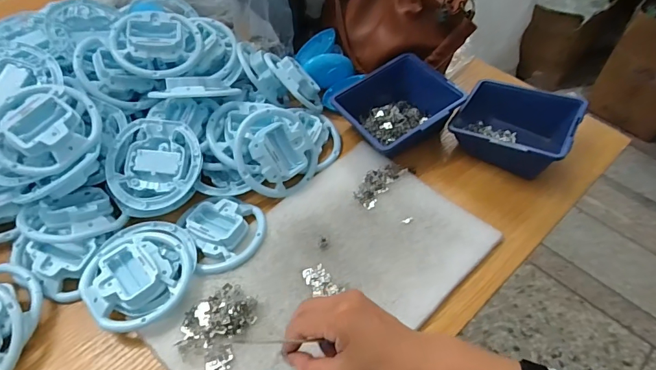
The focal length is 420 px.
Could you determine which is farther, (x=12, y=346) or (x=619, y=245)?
(x=619, y=245)

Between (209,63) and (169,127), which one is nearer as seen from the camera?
(169,127)

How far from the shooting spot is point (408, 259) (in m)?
0.445

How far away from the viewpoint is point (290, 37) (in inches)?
24.30

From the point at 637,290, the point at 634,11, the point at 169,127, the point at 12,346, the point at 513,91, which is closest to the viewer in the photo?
the point at 12,346

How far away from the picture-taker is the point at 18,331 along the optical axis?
1.269 ft

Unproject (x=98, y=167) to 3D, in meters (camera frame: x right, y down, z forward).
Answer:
(-0.253, -0.018, 0.480)

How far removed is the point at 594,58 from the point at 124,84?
151.0 cm

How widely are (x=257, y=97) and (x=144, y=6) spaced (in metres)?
0.202

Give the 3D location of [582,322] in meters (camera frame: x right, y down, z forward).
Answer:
(0.680, 0.367, 1.086)

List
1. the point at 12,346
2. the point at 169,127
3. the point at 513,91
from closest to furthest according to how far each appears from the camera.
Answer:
the point at 12,346, the point at 169,127, the point at 513,91

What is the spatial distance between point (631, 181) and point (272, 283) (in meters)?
1.340

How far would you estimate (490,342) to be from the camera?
1.060m

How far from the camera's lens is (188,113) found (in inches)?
20.14

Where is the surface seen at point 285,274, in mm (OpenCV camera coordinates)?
(-44, 93, 440)

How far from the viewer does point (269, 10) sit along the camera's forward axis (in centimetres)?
59.0

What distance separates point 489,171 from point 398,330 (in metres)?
0.292

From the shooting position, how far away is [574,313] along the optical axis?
1101 mm

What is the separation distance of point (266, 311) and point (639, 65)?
145.1cm

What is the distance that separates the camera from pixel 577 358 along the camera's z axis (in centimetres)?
99.9

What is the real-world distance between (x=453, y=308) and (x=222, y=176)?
0.994 ft

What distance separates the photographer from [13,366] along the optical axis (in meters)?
0.388

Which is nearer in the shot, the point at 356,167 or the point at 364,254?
the point at 364,254
